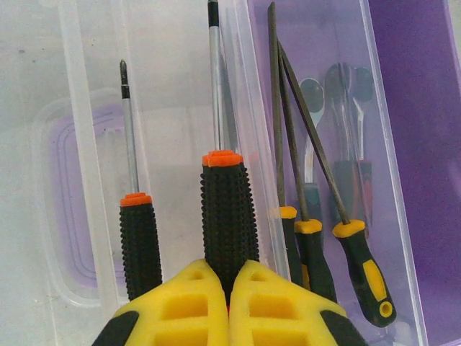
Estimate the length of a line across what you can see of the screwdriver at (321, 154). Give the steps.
Real span ≈ 17.1 cm
Endpoints: (280, 42), (385, 326)
Span in the image = √((385 − 280)² + (326 − 42)²) = 303 px
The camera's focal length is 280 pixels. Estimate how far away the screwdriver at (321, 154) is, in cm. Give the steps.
Distance from the camera = focal length × real span / span in the image = 280 × 17.1 / 303 = 15.8 cm
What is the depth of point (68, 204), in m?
0.201
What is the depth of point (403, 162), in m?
0.251
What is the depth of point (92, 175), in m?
0.206
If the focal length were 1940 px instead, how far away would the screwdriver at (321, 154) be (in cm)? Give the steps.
Distance from the camera = focal length × real span / span in the image = 1940 × 17.1 / 303 = 109.5 cm
